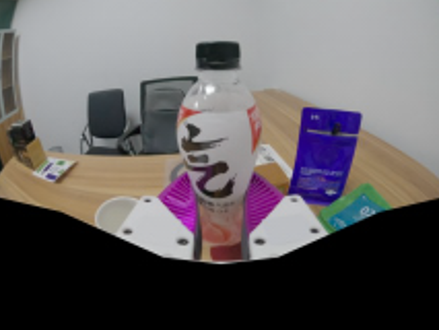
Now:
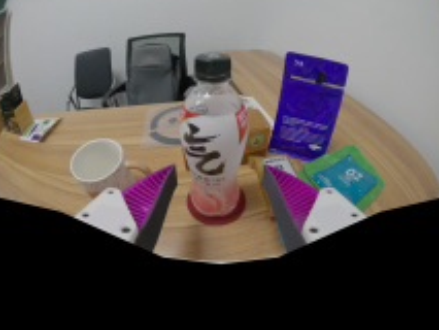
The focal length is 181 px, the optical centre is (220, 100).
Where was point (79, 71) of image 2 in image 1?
[92, 110]
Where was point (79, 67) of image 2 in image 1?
[91, 105]
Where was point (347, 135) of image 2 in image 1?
[361, 172]
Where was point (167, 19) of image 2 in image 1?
[180, 62]
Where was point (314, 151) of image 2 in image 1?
[330, 196]
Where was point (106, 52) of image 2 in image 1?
[119, 93]
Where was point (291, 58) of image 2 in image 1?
[307, 113]
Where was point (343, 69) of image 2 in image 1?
[356, 117]
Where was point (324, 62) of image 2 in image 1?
[339, 114]
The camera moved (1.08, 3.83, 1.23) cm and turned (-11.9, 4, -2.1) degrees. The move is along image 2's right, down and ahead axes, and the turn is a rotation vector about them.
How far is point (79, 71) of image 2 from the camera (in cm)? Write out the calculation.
In image 1: (92, 110)
Lens distortion: too large to triangulate
Depth by eye ≈ 111.5 cm
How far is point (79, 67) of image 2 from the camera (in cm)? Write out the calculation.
In image 1: (91, 105)
Lens distortion: too large to triangulate
Depth by eye ≈ 110.9 cm
